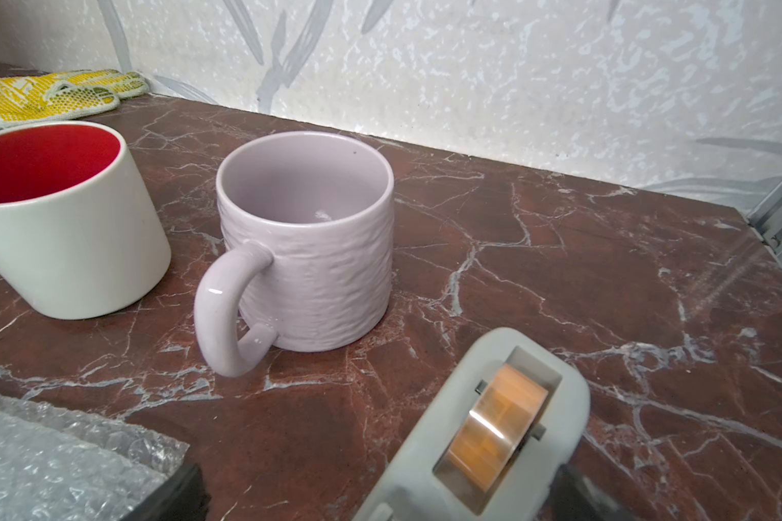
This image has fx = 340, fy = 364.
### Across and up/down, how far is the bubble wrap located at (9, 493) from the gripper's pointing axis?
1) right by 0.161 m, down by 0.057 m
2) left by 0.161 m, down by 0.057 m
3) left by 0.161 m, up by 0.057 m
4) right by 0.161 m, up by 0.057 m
2) left by 0.161 m, down by 0.057 m

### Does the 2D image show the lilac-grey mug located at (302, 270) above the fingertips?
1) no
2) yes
2) yes

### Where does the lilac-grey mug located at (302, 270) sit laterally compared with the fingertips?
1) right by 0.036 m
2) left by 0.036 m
2) left by 0.036 m

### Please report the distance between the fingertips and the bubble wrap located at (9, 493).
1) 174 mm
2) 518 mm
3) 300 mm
1) 174 mm

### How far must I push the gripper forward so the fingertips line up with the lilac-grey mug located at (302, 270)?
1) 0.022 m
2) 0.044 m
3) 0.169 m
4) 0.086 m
4) 0.086 m

